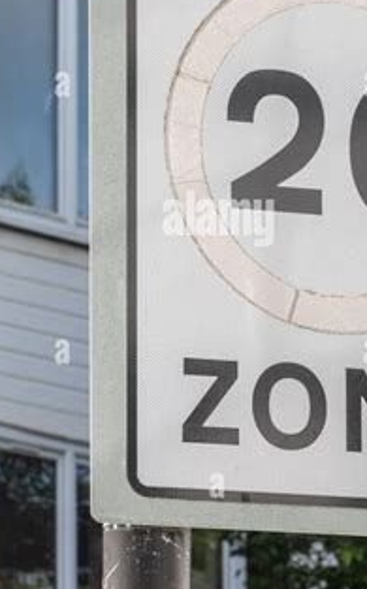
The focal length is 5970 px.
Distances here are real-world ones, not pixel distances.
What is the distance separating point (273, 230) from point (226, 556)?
38.4 m

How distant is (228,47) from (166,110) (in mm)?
132

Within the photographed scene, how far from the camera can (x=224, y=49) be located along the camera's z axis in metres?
7.82

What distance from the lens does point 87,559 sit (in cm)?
4323

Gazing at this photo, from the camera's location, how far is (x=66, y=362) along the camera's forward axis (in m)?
43.2

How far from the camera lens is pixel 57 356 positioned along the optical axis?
43071 mm

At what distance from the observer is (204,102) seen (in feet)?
25.5

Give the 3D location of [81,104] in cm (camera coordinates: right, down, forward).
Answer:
(-76, -142, 4469)

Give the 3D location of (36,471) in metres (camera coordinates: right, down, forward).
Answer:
(-1.05, 1.26, 42.54)

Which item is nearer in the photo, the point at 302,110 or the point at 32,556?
the point at 302,110

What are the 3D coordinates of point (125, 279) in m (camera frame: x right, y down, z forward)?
(-0.08, -0.02, 7.70)

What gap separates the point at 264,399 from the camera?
25.2ft

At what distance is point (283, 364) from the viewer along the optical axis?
770 centimetres

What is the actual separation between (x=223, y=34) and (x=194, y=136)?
178 mm

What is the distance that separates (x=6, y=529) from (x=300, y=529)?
34398 millimetres

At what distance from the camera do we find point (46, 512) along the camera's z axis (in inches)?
1671

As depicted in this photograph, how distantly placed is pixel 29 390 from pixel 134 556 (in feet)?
113

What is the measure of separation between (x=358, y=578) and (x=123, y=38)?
100 ft

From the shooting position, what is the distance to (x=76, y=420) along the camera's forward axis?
4307 centimetres

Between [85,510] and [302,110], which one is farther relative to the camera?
[85,510]
